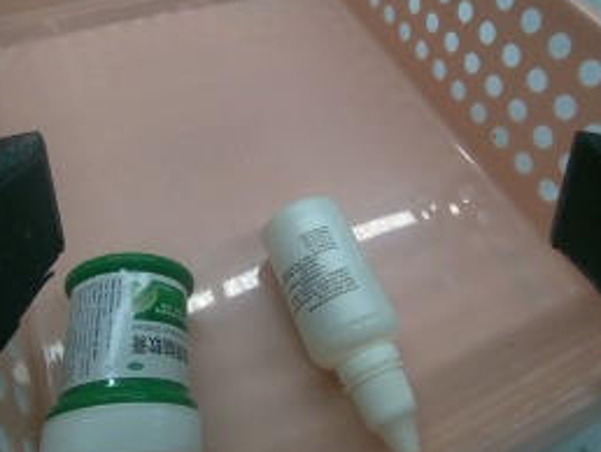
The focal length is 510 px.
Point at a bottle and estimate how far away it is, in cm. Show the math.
Location: (341, 311)
Edge pixels: (308, 353), (393, 308)
Apparent span = sqrt((393 - 308)^2 + (353 - 308)^2) = 96 px
Physical span ≈ 3.0 cm
Depth = focal length * physical span / apparent span = 510 * 3.0 / 96 = 15.9 cm
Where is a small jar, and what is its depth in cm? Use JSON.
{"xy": [126, 415], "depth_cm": 12.3}
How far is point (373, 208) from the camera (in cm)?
21.1
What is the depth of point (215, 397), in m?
0.162
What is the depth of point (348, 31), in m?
0.280
